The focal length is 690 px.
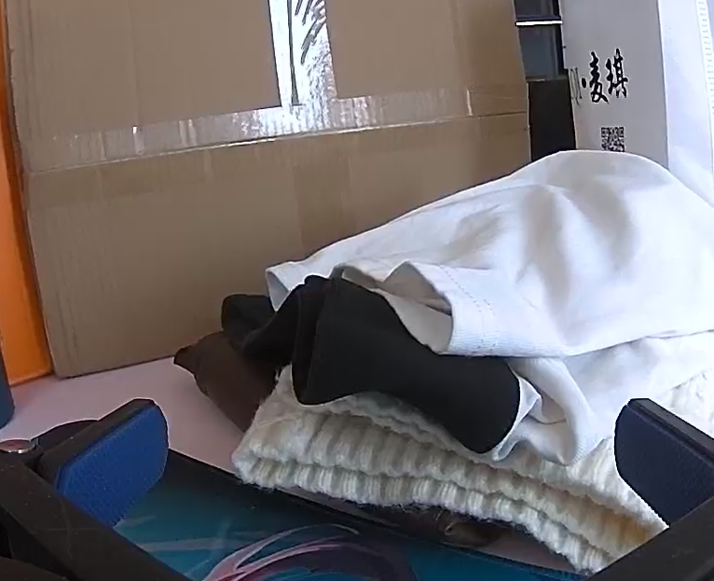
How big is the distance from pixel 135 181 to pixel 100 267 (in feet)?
0.207

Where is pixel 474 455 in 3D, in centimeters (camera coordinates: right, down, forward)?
(3.9, 5.6, 22.7)

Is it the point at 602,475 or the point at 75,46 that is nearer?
the point at 602,475

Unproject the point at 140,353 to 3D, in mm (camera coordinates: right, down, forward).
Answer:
(-154, 46, 478)

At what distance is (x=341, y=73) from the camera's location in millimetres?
506

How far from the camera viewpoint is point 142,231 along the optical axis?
45.8 cm

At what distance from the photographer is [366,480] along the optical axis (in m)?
0.246

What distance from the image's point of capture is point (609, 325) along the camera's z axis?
9.91 inches

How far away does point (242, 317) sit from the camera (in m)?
0.382

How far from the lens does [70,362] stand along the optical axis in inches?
17.96

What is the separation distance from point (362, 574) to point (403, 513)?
27 millimetres

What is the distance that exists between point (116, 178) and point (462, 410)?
1.046 ft

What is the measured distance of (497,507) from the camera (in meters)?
0.223

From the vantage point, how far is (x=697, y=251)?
0.310 meters

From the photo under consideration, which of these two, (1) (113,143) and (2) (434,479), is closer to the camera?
(2) (434,479)

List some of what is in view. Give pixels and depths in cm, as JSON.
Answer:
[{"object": "white bag", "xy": [672, 65], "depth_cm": 44.8}, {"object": "clothes", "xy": [530, 308], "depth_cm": 24.2}, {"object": "carton", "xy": [261, 139], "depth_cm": 48.5}, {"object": "cream knit", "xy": [430, 467], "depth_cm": 23.6}, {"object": "white shirt", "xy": [597, 260], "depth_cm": 28.5}]

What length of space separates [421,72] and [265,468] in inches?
14.97

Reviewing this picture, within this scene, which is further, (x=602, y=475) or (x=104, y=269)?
(x=104, y=269)
